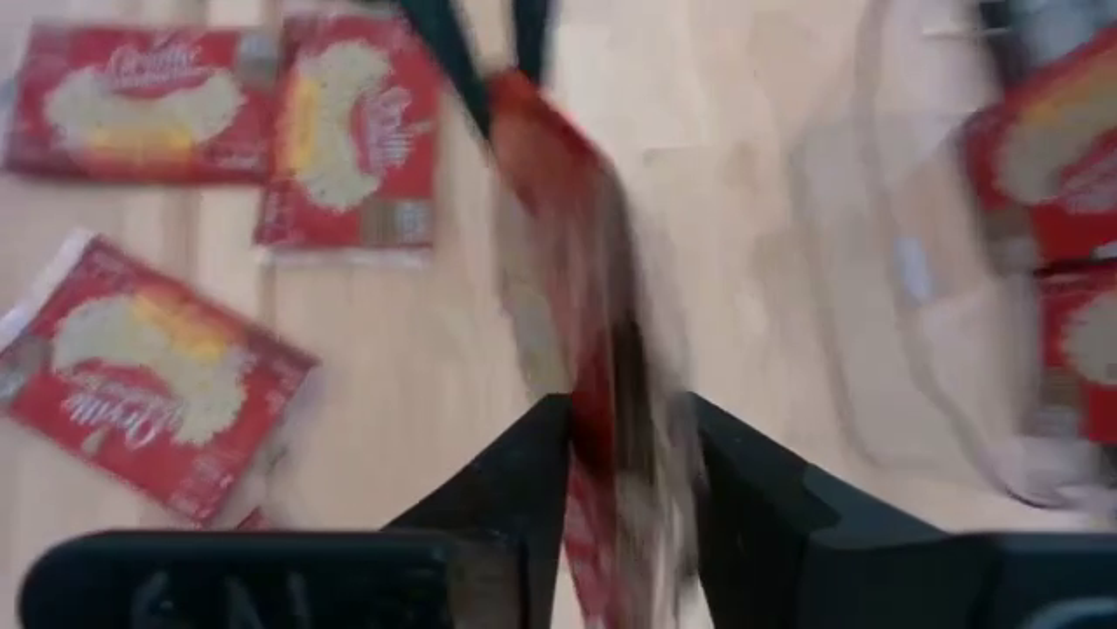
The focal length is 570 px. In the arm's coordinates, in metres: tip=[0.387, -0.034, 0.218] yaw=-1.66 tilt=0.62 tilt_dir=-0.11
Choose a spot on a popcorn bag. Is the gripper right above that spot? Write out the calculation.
Popcorn bag: pixel (351, 186)
Going straight down, the gripper lands at: (574, 450)
Gap right in the image ≈ -0.135 m
Gap up in the image ≈ 0.154 m
Image right, in the arm's axes = (cos(yaw), sin(yaw)) = (cos(-1.66), sin(-1.66)) = (-0.089, -0.996)
Image up, in the arm's axes = (-sin(yaw), cos(yaw)) = (0.996, -0.089)
Move = gap right × image right + gap up × image up = -0.135 × (-0.089, -0.996) + 0.154 × (0.996, -0.089) = (0.165, 0.121) m
Target = tip + move = (0.387, -0.034) + (0.165, 0.121) = (0.552, 0.087) m
Length of the move = √(0.165² + 0.121²) = 0.205 m
Lined up (within 0.02 m)? 0.205 ≥ 0.02, so no
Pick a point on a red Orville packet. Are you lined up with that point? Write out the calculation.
Red Orville packet: pixel (149, 381)
Going straight down, the gripper lands at: (574, 450)
Gap right in the image ≈ -0.235 m
Gap up in the image ≈ 0.034 m
Image right, in the arm's axes = (cos(yaw), sin(yaw)) = (cos(-1.66), sin(-1.66)) = (-0.089, -0.996)
Image up, in the arm's axes = (-sin(yaw), cos(yaw)) = (0.996, -0.089)
Move = gap right × image right + gap up × image up = -0.235 × (-0.089, -0.996) + 0.034 × (0.996, -0.089) = (0.055, 0.231) m
Target = tip + move = (0.387, -0.034) + (0.055, 0.231) = (0.442, 0.197) m
Length of the move = √(0.055² + 0.231²) = 0.237 m
Lined up (within 0.02 m)? 0.237 ≥ 0.02, so no
